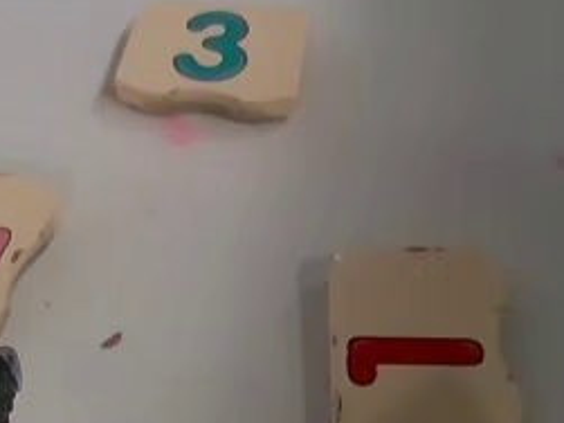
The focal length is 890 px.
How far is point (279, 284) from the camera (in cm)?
14.7
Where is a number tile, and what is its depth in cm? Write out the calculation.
Location: (205, 57)
Endpoints: (124, 51), (301, 67)
Size in pixels = √((301 − 124)² + (67 − 51)²) = 178 px
True size ≈ 3.5 cm
Depth = focal length × true size ÷ size in pixels = 890 × 3.5 ÷ 178 = 17.5 cm
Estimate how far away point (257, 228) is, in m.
0.15
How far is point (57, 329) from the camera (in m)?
0.14
